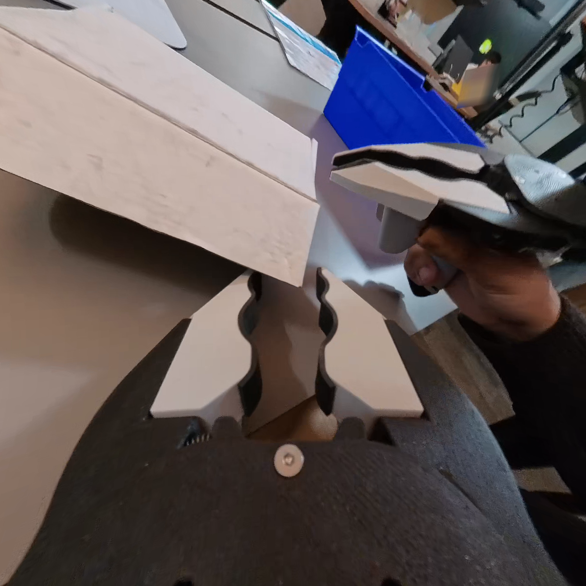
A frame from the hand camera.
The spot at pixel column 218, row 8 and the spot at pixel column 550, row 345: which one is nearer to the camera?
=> the spot at pixel column 550, row 345
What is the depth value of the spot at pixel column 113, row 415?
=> 6.2 centimeters
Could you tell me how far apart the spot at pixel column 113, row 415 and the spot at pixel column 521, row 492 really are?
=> 27.1 centimeters
